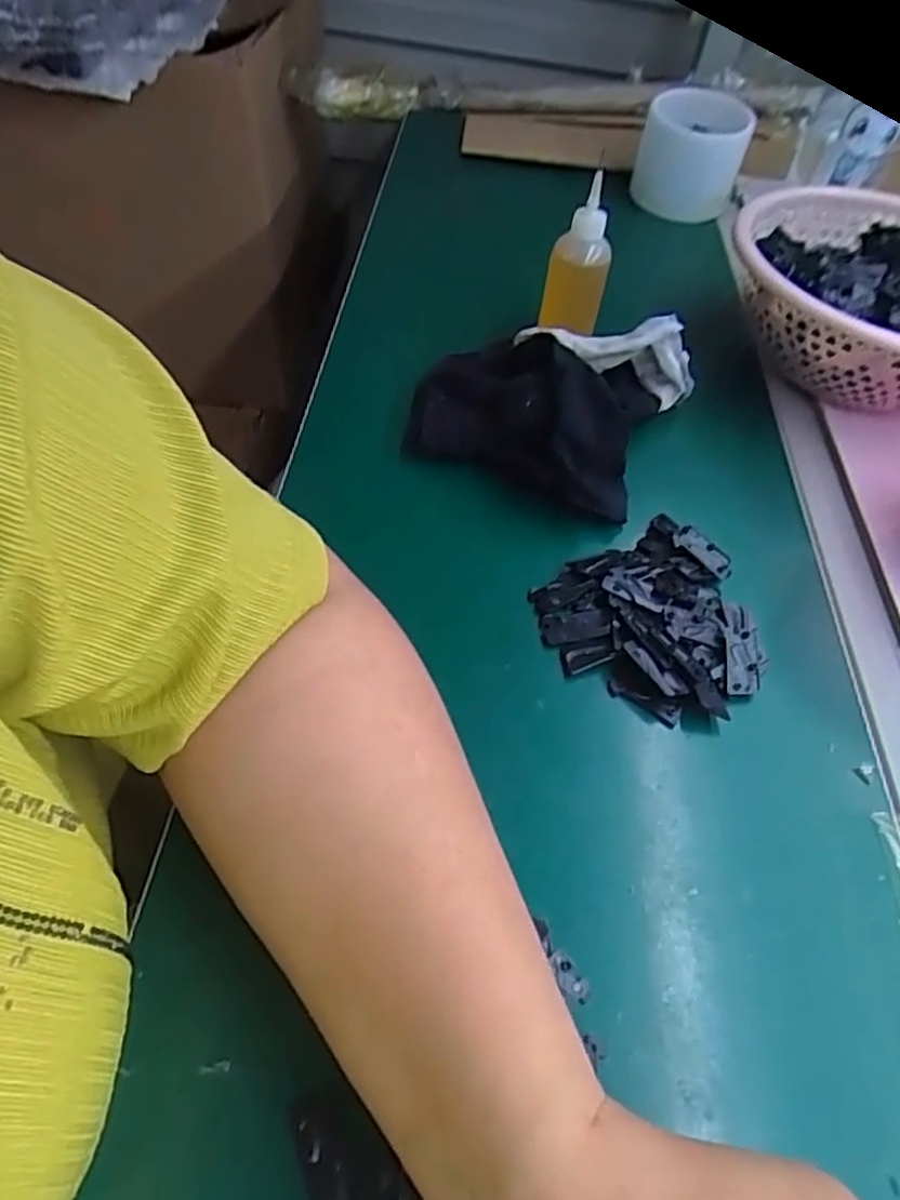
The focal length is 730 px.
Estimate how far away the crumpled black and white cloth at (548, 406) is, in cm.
43.0
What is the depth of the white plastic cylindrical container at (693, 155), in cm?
63.2
